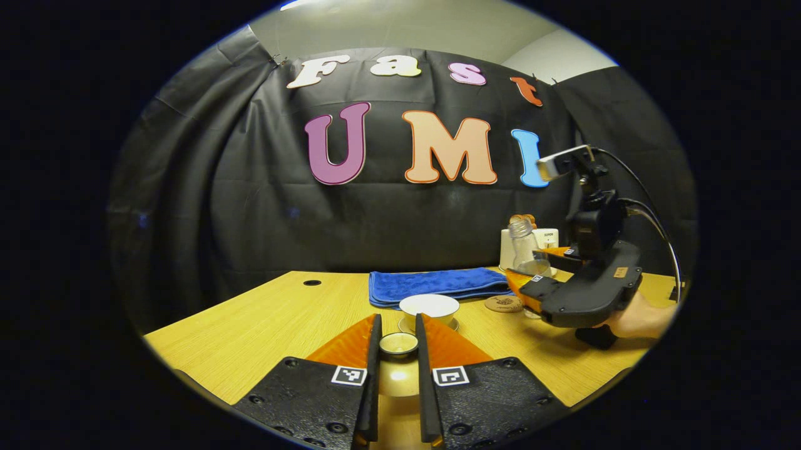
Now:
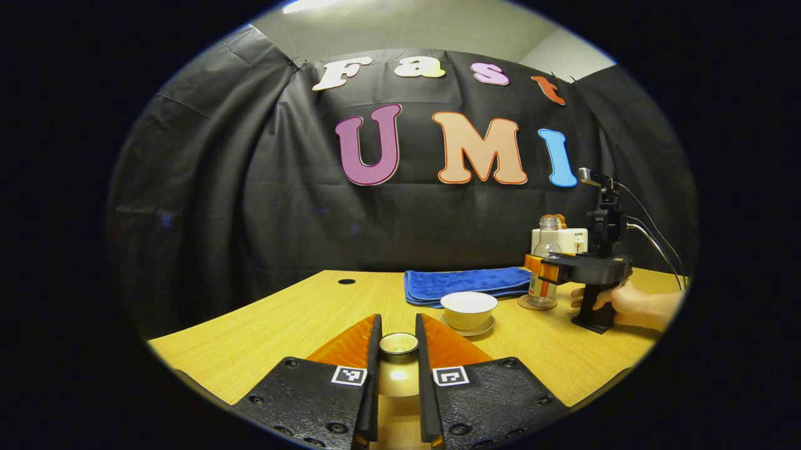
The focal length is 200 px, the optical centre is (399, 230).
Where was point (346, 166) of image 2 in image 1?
[313, 165]
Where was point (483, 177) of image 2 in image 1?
[451, 177]
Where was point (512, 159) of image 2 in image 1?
[482, 159]
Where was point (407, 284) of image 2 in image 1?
[371, 286]
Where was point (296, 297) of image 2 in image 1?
[261, 299]
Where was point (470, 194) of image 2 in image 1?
[438, 194]
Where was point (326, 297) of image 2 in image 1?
[292, 298]
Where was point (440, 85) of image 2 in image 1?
[415, 84]
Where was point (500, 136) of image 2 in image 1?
[471, 136]
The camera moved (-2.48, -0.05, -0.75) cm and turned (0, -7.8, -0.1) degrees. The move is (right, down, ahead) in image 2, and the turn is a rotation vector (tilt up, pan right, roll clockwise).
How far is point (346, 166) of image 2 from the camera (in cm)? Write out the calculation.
Same point in image 1: (313, 165)
Lens distortion: too large to triangulate
Estimated depth ≈ 66.5 cm
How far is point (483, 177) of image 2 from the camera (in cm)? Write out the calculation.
Same point in image 1: (451, 177)
Lens distortion: too large to triangulate
Estimated depth ≈ 63.9 cm
